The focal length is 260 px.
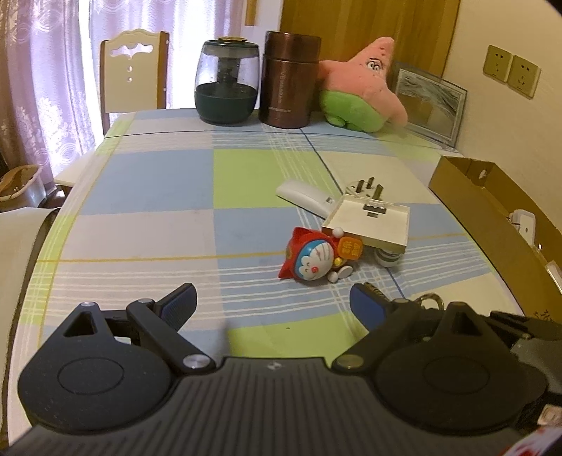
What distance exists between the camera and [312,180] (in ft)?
1.231

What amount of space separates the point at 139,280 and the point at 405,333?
0.220 m

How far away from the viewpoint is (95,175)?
12.61 inches

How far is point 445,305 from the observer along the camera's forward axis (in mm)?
230

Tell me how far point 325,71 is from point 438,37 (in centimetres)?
40.5

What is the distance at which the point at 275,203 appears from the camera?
0.322 meters

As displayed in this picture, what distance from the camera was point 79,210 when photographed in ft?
0.868

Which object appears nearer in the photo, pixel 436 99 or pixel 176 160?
pixel 176 160

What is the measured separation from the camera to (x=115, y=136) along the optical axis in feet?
1.349

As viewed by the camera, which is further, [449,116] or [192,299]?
[449,116]

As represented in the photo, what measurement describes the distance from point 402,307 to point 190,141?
41.6cm

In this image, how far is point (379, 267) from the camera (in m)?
0.264

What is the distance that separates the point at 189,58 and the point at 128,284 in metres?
1.315

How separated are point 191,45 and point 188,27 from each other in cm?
10.9

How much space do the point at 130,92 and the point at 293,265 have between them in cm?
116.2

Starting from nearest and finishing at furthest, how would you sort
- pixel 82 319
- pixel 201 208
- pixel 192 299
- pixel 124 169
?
1. pixel 82 319
2. pixel 192 299
3. pixel 201 208
4. pixel 124 169

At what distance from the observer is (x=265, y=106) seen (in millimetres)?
489

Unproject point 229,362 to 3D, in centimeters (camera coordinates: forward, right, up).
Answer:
(6.0, -1.1, -3.6)

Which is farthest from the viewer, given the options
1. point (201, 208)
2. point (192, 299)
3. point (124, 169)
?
point (124, 169)

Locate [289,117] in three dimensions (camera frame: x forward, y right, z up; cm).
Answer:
(48.7, 3.3, 20.8)

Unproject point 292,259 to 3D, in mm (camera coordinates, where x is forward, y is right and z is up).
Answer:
(225, 17, -32)

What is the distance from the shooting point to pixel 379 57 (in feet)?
1.540

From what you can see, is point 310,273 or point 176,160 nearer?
point 310,273
